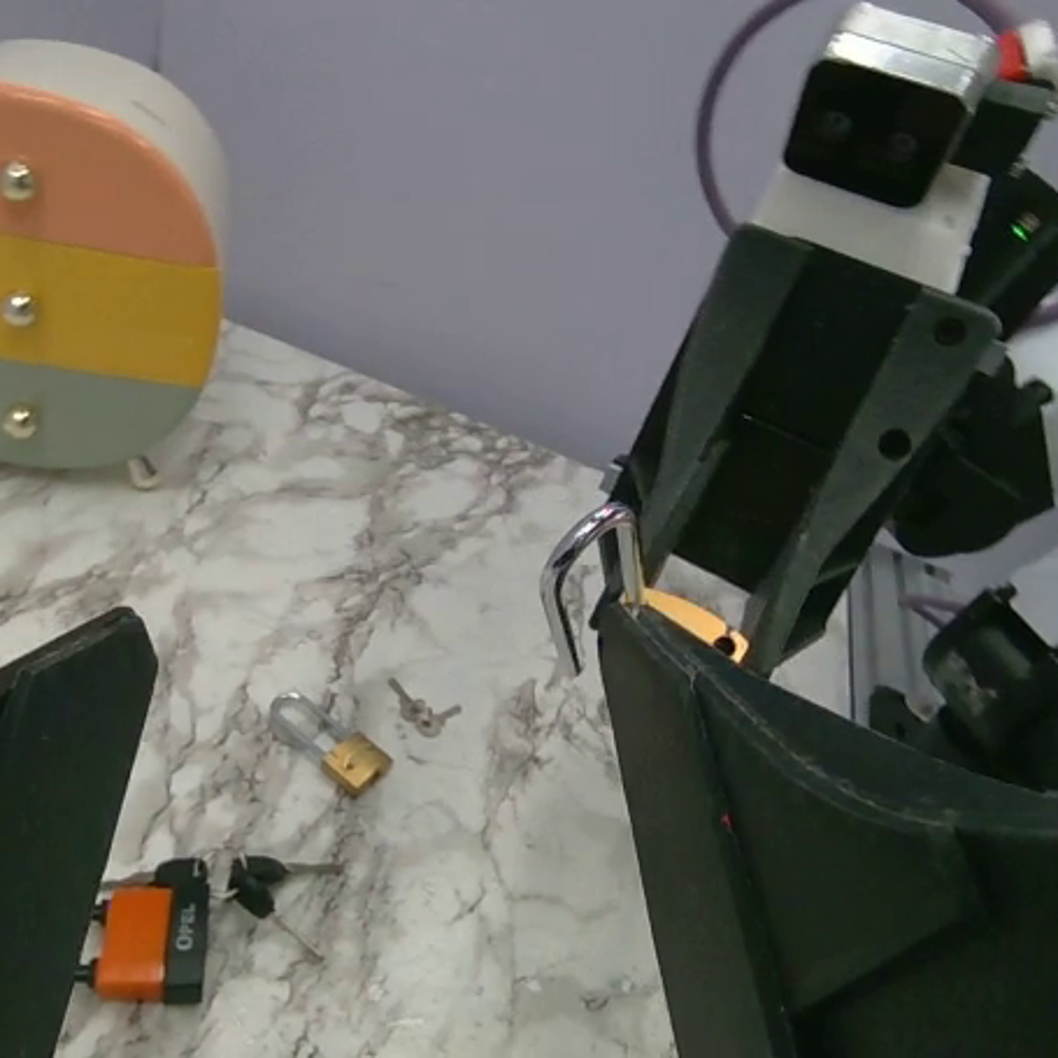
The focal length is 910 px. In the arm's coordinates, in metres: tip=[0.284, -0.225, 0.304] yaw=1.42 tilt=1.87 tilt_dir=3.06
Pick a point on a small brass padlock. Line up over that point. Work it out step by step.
Small brass padlock: at (336, 749)
Spot straight below the gripper: below the image
Error right in the image ~ 0.028 m
Error up in the image ~ 0.223 m
Image right, in the arm's axes = (cos(yaw), sin(yaw)) = (cos(1.42), sin(1.42)) = (0.150, 0.989)
Image up, in the arm's axes = (-sin(yaw), cos(yaw)) = (-0.989, 0.150)
Move = error right * image right + error up * image up = 0.028 * (0.150, 0.989) + 0.223 * (-0.989, 0.150) = (-0.216, 0.061) m
New position = tip + move = (0.284, -0.225) + (-0.216, 0.061) = (0.068, -0.164) m
Length of the move = sqrt((-0.216)**2 + 0.061**2) = 0.224 m
Lined up before the move (within 0.02 m)? 0.224 >= 0.02, so no
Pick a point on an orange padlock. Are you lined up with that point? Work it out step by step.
Orange padlock: at (154, 940)
Spot straight below the gripper: below the image
Error right in the image ~ -0.041 m
Error up in the image ~ 0.101 m
Image right, in the arm's axes = (cos(yaw), sin(yaw)) = (cos(1.42), sin(1.42)) = (0.150, 0.989)
Image up, in the arm's axes = (-sin(yaw), cos(yaw)) = (-0.989, 0.150)
Move = error right * image right + error up * image up = -0.041 * (0.150, 0.989) + 0.101 * (-0.989, 0.150) = (-0.106, -0.025) m
New position = tip + move = (0.284, -0.225) + (-0.106, -0.025) = (0.178, -0.250) m
Length of the move = sqrt((-0.106)**2 + (-0.025)**2) = 0.109 m
Lined up (within 0.02 m)? 0.109 >= 0.02, so no
